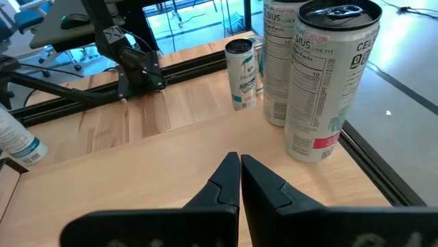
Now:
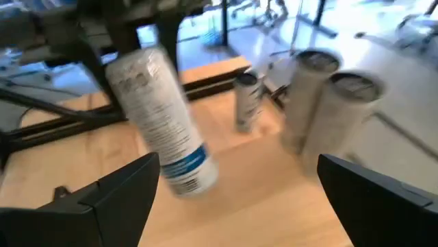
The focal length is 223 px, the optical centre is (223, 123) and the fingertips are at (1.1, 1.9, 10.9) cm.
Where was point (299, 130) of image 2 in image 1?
[280, 95]
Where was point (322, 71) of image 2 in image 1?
[297, 1]
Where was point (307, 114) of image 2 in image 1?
[286, 70]
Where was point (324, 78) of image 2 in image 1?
[296, 9]
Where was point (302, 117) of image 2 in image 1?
[281, 76]
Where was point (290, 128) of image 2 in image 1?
[270, 93]
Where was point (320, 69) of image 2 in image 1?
[295, 0]
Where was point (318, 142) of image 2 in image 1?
[294, 104]
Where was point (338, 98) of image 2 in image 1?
[311, 29]
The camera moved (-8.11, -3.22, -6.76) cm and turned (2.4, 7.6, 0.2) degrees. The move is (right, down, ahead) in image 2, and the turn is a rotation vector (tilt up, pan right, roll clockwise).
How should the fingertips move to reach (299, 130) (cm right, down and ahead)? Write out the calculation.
In image 1: (280, 95)
Lens distortion: small
Without the rotation = (280, 95) rotated by (-2.4, -7.6, -0.2) degrees = (249, 105)
Shift in x = 249 - 299 = -50 px
Pixels from centre = 249 - 223 = 26 px
Depth = (focal length · move right - pixels from centre · move ahead) / shift = (223 · (-8.11) - 26 · (-6.76)) / (-50) = (-1808.53 - (-175.76)) / (-50) = -1632.77 / (-50) = 32.7 cm
Right of the camera = (x - centre x) · depth / focal length = (299 - 223) · 32.7 / 223 = 11.1 cm
Down from the camera = (y - centre y) · depth / focal length = (130 - 123) · 32.7 / 223 = 1.0 cm
Offset = (right, down, depth) - fingertips = (11.1, 1.0, 32.7) - (1.1, 1.9, 10.9) = (10.0, -0.9, 21.8) cm
Between the fingers? no
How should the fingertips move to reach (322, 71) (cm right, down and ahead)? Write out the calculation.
In image 1: (297, 1)
Lens distortion: small
Without the rotation = (297, 1) rotated by (-2.4, -7.6, -0.2) degrees = (264, 16)
Shift in x = 264 - 322 = -58 px
Pixels from centre = 264 - 223 = 41 px
Depth = (focal length · move right - pixels from centre · move ahead) / shift = (223 · (-8.11) - 41 · (-6.76)) / (-58) = (-1808.53 - (-277.16)) / (-58) = -1531.37 / (-58) = 26.4 cm
Right of the camera ≈ 11.9 cm
Down from the camera ≈ -6.2 cm
Offset = (right, down, depth) - fingertips = (11.9, -6.2, 26.4) - (1.1, 1.9, 10.9) = (10.8, -8.1, 15.5) cm
Between the fingers? no
